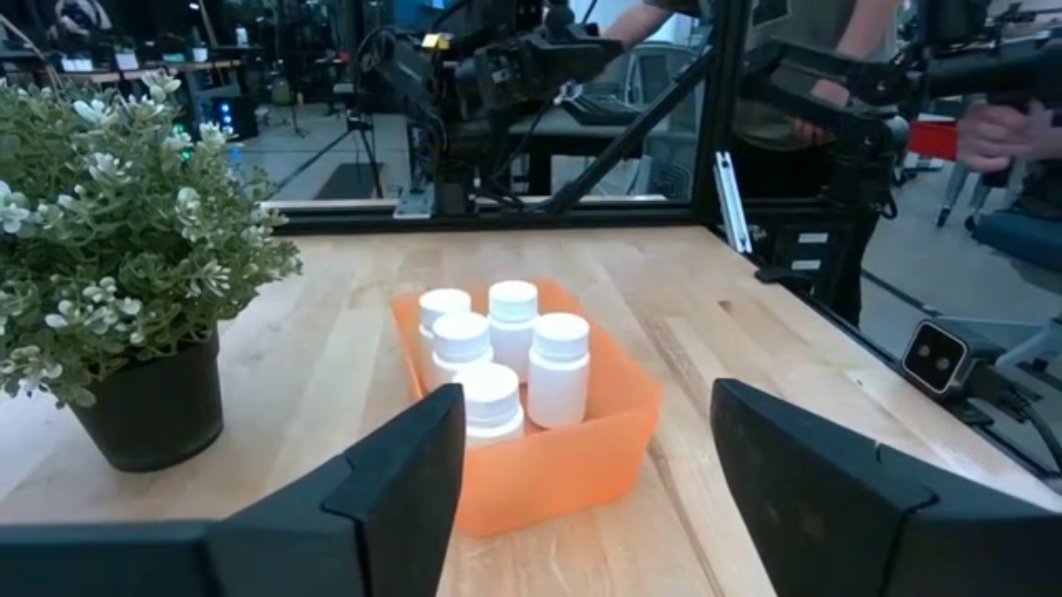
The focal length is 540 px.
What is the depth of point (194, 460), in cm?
33.1
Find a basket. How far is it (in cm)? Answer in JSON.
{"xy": [543, 475], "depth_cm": 27.1}
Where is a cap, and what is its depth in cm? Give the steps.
Position in the image: (488, 380)
Opposite edges: (480, 363), (500, 423)
Size in pixels = sqrt((500 - 480)^2 + (423 - 363)^2) = 63 px
True size ≈ 3.6 cm
Depth = focal length * true size / size in pixels = 540 * 3.6 / 63 = 30.9 cm
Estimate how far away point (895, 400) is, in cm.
39.3
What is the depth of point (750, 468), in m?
0.09
